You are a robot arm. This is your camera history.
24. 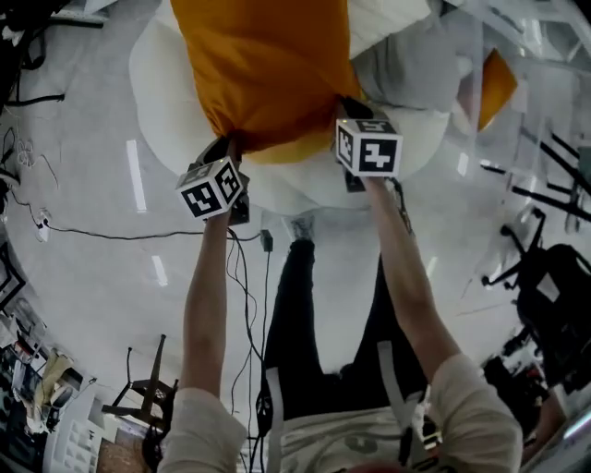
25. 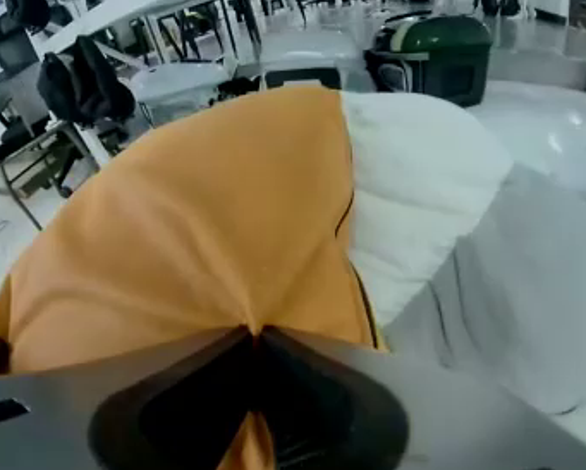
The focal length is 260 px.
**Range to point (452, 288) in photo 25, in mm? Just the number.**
310

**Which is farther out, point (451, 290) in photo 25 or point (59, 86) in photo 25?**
point (59, 86) in photo 25

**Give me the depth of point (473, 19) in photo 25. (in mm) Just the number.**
508

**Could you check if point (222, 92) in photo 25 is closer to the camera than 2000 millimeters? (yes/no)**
Yes.

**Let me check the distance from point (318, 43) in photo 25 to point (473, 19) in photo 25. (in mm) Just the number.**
459

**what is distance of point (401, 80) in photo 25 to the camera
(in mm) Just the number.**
628

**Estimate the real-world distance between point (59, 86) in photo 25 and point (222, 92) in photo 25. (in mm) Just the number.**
604

